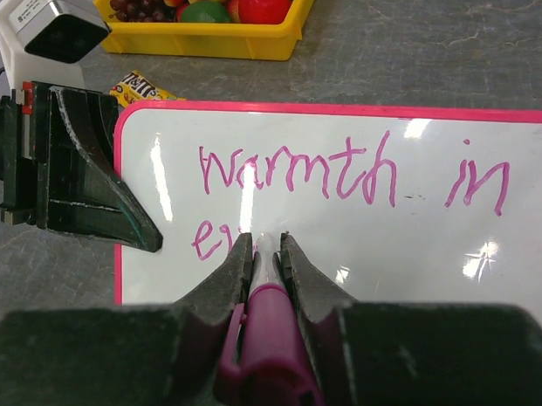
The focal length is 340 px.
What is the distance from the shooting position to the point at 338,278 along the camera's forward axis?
0.200 metres

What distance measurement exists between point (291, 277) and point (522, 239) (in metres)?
0.136

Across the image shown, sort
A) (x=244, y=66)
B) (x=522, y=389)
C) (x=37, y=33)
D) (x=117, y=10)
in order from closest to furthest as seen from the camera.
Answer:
(x=522, y=389) < (x=37, y=33) < (x=244, y=66) < (x=117, y=10)

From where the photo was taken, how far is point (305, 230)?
20.4 centimetres

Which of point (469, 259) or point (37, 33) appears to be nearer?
point (469, 259)

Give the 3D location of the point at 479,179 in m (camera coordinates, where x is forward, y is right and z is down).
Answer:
(0.170, 0.105, -0.012)

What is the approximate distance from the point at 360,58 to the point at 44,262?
48.2cm

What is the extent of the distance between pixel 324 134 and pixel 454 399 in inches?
6.87

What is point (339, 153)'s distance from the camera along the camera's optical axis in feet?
0.632

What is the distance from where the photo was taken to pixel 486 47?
0.423 meters

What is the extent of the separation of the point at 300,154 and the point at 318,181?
0.061 ft

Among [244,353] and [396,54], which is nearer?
[244,353]

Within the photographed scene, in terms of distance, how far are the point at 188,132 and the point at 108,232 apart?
0.094 metres

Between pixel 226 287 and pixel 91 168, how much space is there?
0.625ft

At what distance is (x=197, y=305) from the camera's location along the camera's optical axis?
7.8cm

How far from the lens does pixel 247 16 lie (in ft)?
1.547

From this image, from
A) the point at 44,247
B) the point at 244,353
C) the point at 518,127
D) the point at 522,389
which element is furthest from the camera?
the point at 44,247

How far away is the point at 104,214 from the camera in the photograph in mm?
240

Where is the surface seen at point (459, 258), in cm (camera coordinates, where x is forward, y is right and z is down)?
(17.7, 9.9, 2.9)

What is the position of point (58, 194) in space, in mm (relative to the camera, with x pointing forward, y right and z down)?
(235, -147, -6)

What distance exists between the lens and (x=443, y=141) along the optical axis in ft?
0.571

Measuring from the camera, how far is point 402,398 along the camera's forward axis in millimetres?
30
